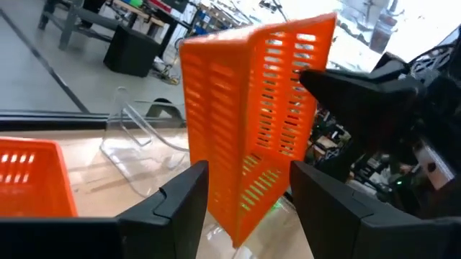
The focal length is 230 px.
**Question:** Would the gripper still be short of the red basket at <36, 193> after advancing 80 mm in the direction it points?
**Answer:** Yes.

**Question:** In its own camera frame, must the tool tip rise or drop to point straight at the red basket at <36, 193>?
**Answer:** down

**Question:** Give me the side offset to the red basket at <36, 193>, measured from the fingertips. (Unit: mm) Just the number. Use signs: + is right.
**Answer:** -241

